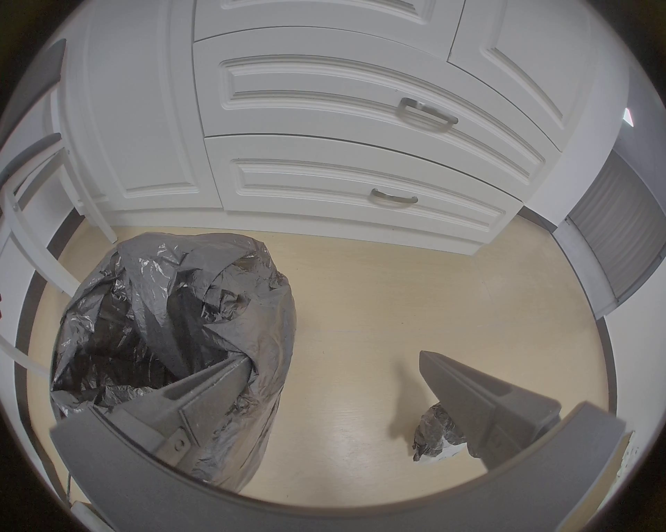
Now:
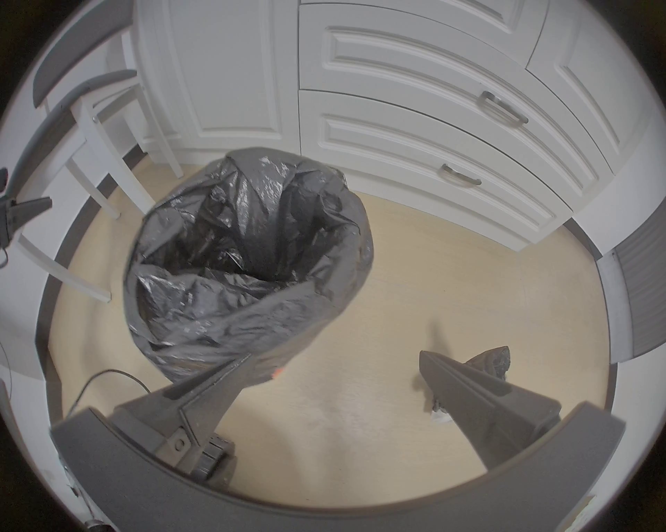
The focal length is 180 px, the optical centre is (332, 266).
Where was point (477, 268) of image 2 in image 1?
[433, 287]
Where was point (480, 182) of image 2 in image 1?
[416, 199]
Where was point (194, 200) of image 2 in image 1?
[94, 302]
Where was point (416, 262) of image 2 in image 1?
[364, 299]
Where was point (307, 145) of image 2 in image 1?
[225, 195]
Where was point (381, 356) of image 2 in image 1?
[345, 415]
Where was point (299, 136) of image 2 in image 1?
[215, 187]
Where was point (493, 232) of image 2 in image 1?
[441, 243]
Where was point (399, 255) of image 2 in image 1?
[345, 297]
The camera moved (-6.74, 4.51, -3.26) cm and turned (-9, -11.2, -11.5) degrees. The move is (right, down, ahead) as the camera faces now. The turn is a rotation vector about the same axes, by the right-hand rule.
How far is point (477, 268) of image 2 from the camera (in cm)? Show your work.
Same point in image 1: (433, 287)
Lens distortion: too large to triangulate
Depth ~ 43.2 cm
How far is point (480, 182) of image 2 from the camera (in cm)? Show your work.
Same point in image 1: (416, 199)
Lens distortion: too large to triangulate
Depth ~ 33.2 cm
